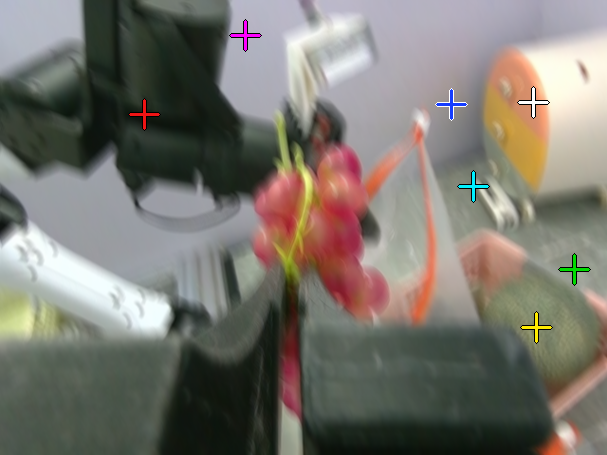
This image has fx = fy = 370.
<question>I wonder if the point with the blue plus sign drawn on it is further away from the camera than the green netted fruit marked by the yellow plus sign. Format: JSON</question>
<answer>{"value": true}</answer>
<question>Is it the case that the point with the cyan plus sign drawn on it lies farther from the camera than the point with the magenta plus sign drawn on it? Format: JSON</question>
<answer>{"value": true}</answer>
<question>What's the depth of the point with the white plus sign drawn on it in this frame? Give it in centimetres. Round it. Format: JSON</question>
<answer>{"value_cm": 51}</answer>
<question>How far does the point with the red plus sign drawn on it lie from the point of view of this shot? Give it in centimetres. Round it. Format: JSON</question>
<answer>{"value_cm": 23}</answer>
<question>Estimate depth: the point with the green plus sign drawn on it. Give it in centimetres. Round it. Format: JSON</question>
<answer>{"value_cm": 55}</answer>
